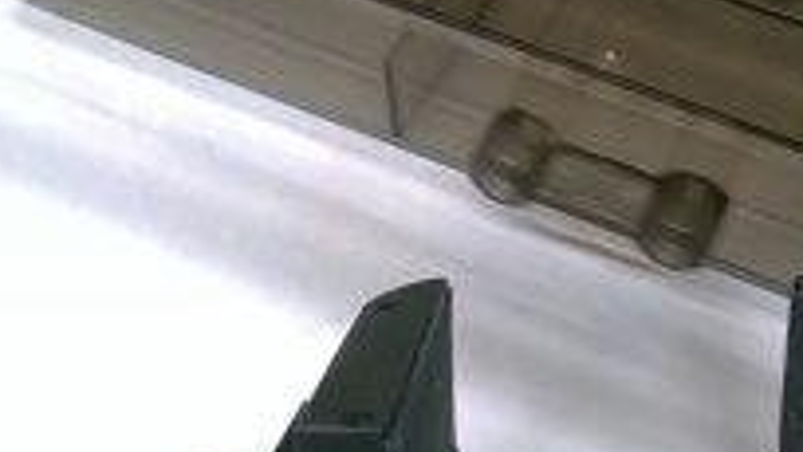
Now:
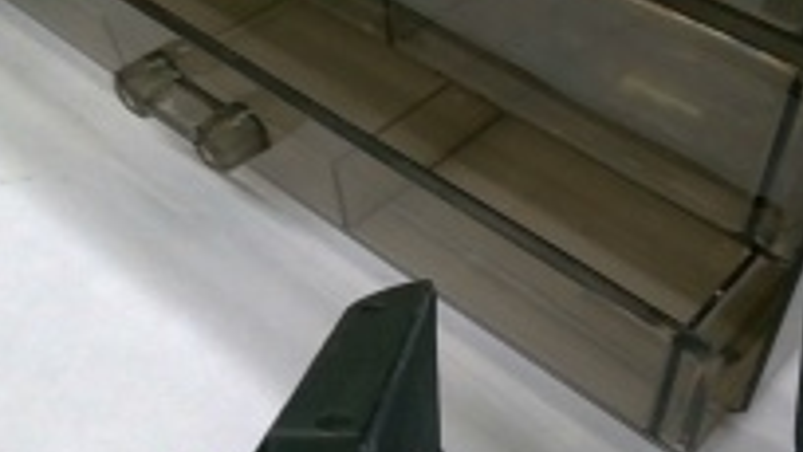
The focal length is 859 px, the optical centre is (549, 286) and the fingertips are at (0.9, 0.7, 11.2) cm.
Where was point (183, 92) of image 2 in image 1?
[574, 164]
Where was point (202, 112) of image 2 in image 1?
[625, 189]
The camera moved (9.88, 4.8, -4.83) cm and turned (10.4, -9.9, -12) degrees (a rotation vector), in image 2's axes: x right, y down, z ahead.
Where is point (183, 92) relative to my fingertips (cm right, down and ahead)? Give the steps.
In image 1: (574, 164)
Lens distortion: small
Without the rotation = (574, 164) rotated by (-10.4, 9.9, 12) degrees = (732, 343)
Shift in x = 732 - 183 = 549 px
Pixels from centre = 732 - 549 = 183 px
Depth = (focal length · move right - pixels from centre · move ahead) / shift = (859 · 9.88 - 183 · (-4.83)) / 549 = (8486.92 - (-883.89)) / 549 = 9370.81 / 549 = 17.1 cm
Right of the camera = (x - centre x) · depth / focal length = (183 - 549) · 17.1 / 859 = -7.3 cm
Down from the camera = (y - centre y) · depth / focal length = (92 - 286) · 17.1 / 859 = -3.9 cm
Offset = (right, down, depth) - fingertips = (-7.3, -3.9, 17.1) - (0.9, 0.7, 11.2) = (-8.2, -4.6, 5.9) cm
Between the fingers? no
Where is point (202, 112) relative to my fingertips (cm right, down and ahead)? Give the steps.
In image 1: (625, 189)
Lens distortion: small
Without the rotation = (625, 189) rotated by (-10.4, 9.9, 12) degrees = (780, 378)
Shift in x = 780 - 202 = 578 px
Pixels from centre = 780 - 549 = 231 px
Depth = (focal length · move right - pixels from centre · move ahead) / shift = (859 · 9.88 - 231 · (-4.83)) / 578 = (8486.92 - (-1115.73)) / 578 = 9602.65 / 578 = 16.6 cm
Right of the camera = (x - centre x) · depth / focal length = (202 - 549) · 16.6 / 859 = -6.7 cm
Down from the camera = (y - centre y) · depth / focal length = (112 - 286) · 16.6 / 859 = -3.4 cm
Offset = (right, down, depth) - fingertips = (-6.7, -3.4, 16.6) - (0.9, 0.7, 11.2) = (-7.6, -4.1, 5.4) cm
Between the fingers? no
